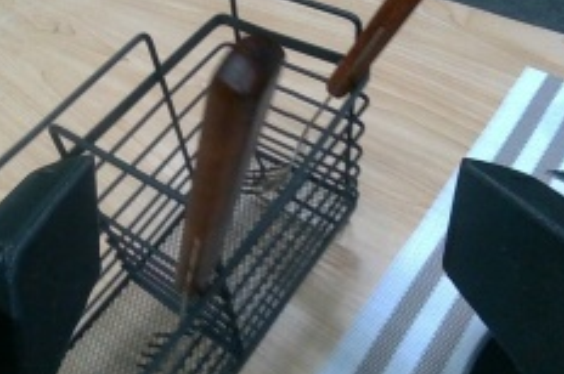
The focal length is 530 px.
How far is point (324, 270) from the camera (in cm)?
30.1
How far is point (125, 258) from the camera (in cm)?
29.1
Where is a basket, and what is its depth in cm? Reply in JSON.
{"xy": [137, 331], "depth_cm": 28.6}
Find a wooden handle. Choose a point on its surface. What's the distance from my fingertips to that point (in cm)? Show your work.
Where the fingertips would meet: pixel (261, 207), depth ≈ 11.2 cm
Wooden handle: pixel (241, 88), depth ≈ 9.2 cm
Forward = object depth − fingertip depth = 9.2 − 11.2 = -2.0 cm
Right of the fingertips ≈ -0.5 cm
Down from the fingertips ≈ -2.2 cm
Distance = √(forward² + right² + down²) = √((-2.0)² + (-0.5)² + (-2.2)²) = 3.0 cm
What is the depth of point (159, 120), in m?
0.396
